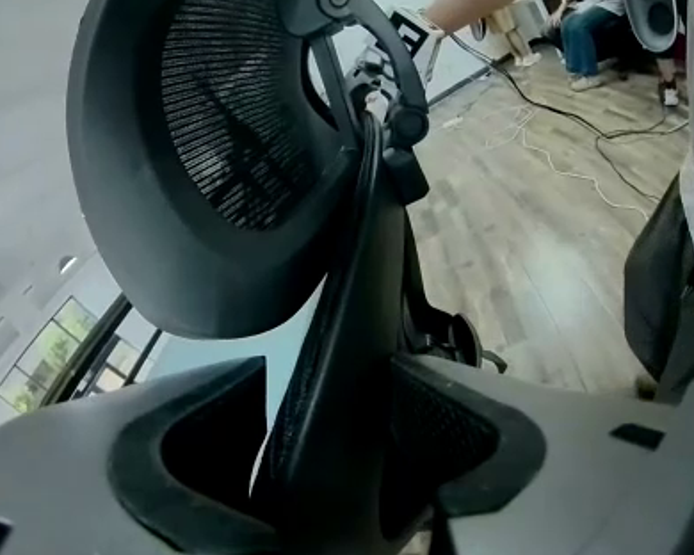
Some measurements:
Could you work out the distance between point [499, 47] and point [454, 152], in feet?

10.4

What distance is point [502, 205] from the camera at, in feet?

6.0

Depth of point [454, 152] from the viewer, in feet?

8.8

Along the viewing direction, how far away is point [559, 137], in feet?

6.0

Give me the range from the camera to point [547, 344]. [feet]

3.8

